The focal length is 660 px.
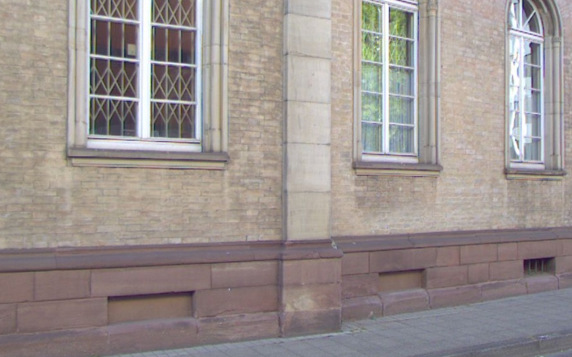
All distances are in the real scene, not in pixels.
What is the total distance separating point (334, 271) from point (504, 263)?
11.9 feet

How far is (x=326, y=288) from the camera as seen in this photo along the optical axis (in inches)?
275

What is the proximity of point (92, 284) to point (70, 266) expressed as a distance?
0.25 m

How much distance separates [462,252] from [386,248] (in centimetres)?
145

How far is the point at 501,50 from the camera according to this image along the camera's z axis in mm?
9651

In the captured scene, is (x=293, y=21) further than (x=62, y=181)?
Yes

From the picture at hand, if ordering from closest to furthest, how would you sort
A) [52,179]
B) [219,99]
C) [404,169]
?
1. [52,179]
2. [219,99]
3. [404,169]

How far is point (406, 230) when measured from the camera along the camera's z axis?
8416 mm

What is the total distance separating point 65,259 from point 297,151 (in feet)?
8.35

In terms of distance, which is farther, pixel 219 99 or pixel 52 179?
pixel 219 99

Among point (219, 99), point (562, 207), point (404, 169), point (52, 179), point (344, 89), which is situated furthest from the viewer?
point (562, 207)

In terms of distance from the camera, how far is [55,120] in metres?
5.91

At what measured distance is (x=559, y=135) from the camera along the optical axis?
10.6m

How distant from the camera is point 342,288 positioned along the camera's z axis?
7.68 m

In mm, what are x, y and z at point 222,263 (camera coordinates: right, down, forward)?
(-633, 818, 6615)

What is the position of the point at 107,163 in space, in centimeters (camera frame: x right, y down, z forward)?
(-164, -14, 609)

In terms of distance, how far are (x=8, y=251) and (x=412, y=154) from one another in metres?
5.22

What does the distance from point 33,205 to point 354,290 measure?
12.3 ft

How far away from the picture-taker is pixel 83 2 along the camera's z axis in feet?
20.5

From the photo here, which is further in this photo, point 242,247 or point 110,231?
point 242,247

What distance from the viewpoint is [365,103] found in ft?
27.9

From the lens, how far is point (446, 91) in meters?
8.95

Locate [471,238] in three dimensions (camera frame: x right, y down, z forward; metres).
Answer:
(2.55, 0.80, 9.11)
